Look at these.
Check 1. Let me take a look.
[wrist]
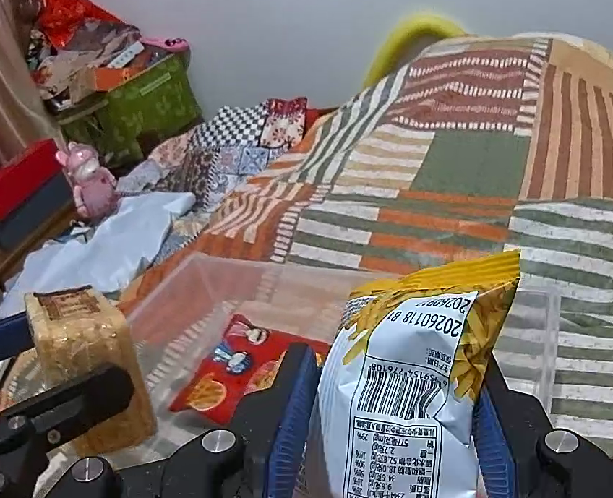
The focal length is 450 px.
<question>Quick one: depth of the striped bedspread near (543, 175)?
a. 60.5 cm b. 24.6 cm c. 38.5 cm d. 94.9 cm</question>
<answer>c</answer>
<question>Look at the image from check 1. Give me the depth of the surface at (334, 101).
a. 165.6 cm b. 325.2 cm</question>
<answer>a</answer>
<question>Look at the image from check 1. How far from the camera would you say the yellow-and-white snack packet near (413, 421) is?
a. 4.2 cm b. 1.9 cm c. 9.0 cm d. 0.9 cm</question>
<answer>c</answer>
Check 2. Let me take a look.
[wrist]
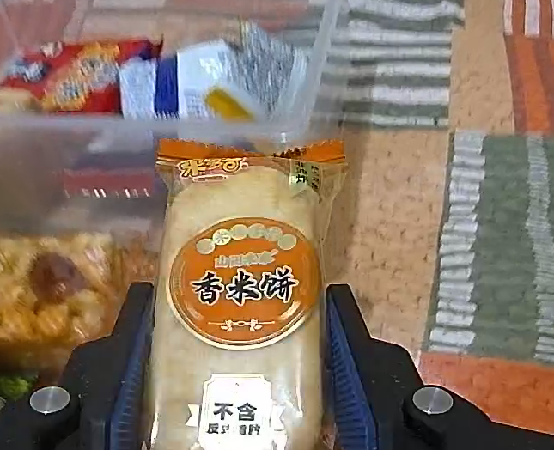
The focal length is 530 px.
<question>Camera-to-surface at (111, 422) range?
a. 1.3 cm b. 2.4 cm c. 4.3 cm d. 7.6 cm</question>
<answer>d</answer>
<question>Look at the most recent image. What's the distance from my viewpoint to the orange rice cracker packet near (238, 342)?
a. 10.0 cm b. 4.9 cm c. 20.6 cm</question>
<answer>a</answer>
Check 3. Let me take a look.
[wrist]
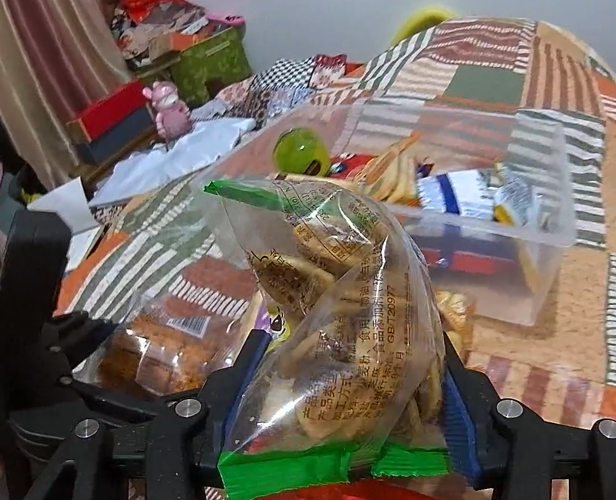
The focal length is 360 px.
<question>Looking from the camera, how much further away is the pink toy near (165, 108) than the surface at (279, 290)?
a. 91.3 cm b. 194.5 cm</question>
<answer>a</answer>
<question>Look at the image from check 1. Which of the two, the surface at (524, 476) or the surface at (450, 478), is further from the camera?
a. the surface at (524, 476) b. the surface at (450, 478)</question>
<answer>b</answer>
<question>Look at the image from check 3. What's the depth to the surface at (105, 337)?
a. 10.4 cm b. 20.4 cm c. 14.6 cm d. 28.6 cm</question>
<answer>b</answer>
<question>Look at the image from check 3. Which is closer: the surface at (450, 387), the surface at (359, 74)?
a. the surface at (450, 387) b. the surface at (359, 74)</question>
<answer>a</answer>
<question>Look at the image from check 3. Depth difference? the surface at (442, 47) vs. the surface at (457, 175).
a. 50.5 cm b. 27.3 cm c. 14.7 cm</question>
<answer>b</answer>
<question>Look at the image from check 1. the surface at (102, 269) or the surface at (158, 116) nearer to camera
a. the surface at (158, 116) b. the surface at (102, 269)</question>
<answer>b</answer>
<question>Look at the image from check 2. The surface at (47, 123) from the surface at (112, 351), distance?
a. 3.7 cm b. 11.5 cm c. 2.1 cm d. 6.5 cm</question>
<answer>b</answer>
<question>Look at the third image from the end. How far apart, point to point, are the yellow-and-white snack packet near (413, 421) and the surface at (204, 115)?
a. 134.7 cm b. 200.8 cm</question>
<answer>b</answer>
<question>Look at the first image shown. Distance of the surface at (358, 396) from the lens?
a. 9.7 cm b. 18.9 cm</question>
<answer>a</answer>
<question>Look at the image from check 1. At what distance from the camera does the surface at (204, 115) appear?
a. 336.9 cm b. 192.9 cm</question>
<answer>b</answer>
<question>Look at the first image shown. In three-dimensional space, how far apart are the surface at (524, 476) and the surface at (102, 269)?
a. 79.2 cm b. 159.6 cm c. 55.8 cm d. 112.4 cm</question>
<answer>a</answer>
